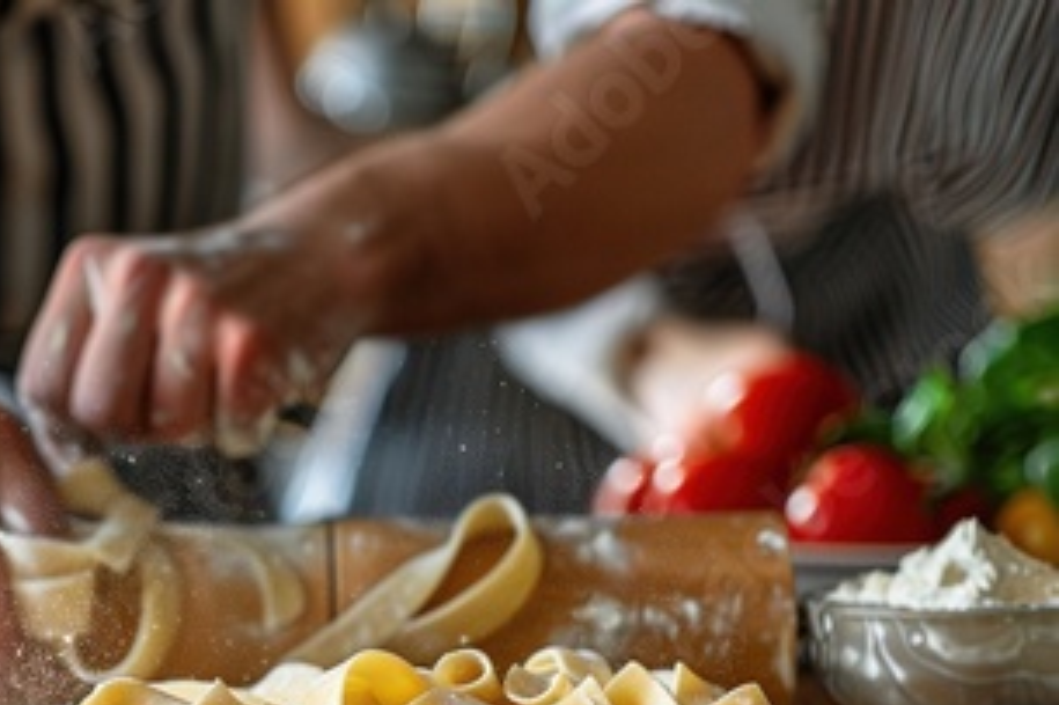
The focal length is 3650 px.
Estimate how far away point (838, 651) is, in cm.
108.7
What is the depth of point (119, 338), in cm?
113.6
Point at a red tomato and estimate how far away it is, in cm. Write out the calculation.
Position in the image: (779, 408)
Edges: (713, 421), (855, 390)
Apparent size = sqrt((855 - 713)^2 + (421 - 390)^2) = 145 px
Actual size: about 6.0 cm
Depth = focal length * actual size / apparent size = 3650 * 6.0 / 145 = 151.0 cm
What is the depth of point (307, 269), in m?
1.218
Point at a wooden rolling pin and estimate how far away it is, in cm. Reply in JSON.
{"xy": [220, 619], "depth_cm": 109.9}
